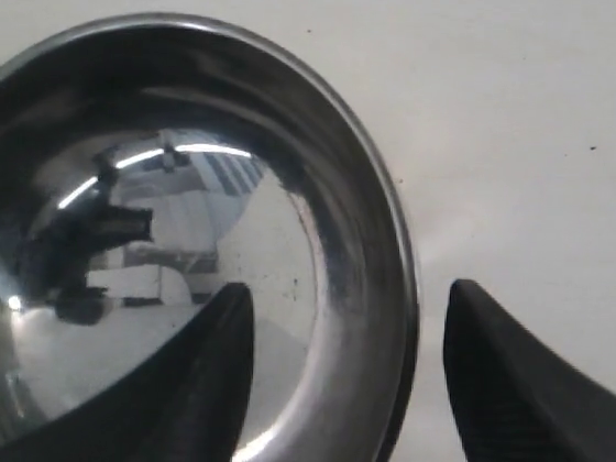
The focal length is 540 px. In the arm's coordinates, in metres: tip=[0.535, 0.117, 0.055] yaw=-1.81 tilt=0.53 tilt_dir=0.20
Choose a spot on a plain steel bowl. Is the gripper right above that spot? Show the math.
Plain steel bowl: pixel (311, 244)
Where the gripper would land: (381, 300)
Gap right in the image ≈ -0.017 m
Gap up in the image ≈ 0.016 m
Image right, in the arm's axes = (cos(yaw), sin(yaw)) = (cos(-1.81), sin(-1.81)) = (-0.237, -0.972)
Image up, in the arm's axes = (-sin(yaw), cos(yaw)) = (0.972, -0.237)
Move = gap right · image right + gap up · image up = -0.017 · (-0.237, -0.972) + 0.016 · (0.972, -0.237) = (0.020, 0.013) m
Goal = tip + move = (0.535, 0.117) + (0.020, 0.013) = (0.555, 0.130) m
Distance to move = √(0.020² + 0.013²) = 0.024 m
Lined up (within 0.02 m)? 0.024 ≥ 0.02, so no
